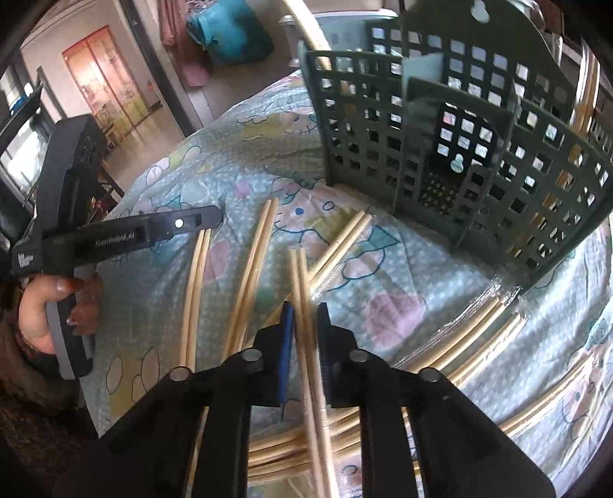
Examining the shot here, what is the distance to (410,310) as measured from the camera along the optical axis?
0.118 m

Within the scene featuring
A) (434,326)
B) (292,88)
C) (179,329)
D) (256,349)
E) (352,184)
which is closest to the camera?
(256,349)

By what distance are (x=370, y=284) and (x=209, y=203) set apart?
0.154 m

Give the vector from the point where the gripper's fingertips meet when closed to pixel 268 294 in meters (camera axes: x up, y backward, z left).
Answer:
(0.011, -0.013, 0.023)

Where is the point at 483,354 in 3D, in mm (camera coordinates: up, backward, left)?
(-56, -92, -98)

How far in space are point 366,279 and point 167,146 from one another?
7.994 ft

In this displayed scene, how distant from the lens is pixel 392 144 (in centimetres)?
11.8

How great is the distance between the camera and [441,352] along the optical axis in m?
0.099

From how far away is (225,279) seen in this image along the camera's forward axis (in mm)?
153

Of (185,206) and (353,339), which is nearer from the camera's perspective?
(353,339)

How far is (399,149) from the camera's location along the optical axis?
11.6 cm

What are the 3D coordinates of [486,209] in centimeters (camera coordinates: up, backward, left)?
(2.3, -9.5, -9.6)

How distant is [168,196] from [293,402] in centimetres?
22.6

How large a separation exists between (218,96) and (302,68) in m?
1.358

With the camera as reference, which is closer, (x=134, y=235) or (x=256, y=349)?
(x=256, y=349)

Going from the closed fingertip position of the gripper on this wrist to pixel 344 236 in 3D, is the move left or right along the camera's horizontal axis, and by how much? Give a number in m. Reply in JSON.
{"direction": "right", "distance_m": 0.024}

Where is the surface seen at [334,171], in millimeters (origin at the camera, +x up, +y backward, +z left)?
(61, -170, -23)

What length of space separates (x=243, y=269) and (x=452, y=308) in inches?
5.24

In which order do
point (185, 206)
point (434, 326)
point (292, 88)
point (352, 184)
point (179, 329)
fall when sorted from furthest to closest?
1. point (292, 88)
2. point (185, 206)
3. point (352, 184)
4. point (179, 329)
5. point (434, 326)

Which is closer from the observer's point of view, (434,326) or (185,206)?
(434,326)

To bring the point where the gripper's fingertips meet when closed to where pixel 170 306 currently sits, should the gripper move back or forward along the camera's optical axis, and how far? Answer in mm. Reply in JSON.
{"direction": "forward", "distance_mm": 22}

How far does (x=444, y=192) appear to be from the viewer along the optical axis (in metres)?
0.149

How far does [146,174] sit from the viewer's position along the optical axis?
0.267m

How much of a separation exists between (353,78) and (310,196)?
9.6cm

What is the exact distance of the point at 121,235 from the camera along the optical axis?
10.8cm

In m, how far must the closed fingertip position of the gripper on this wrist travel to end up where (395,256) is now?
0.065

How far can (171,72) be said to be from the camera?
881 millimetres
